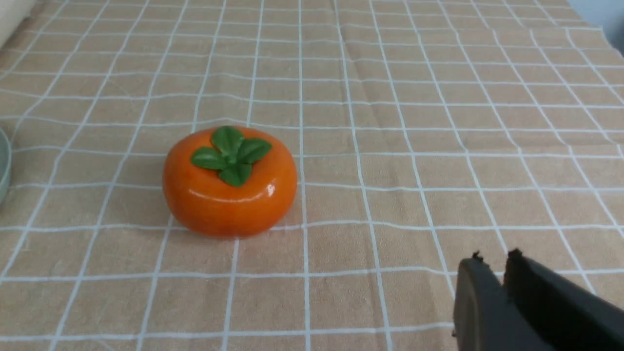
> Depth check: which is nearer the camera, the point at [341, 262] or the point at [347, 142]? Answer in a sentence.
Comparing the point at [341, 262] with the point at [347, 142], the nearer to the camera is the point at [341, 262].
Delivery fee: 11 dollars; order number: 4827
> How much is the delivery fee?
The delivery fee is 11 dollars.
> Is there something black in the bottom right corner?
Yes, there is.
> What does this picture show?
An orange persimmon with green leaves on top sits on a tan surface with a grid of pale lines, with part of a black gripper in the lower right corner.
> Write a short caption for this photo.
A persimmon on a checked tan surface.
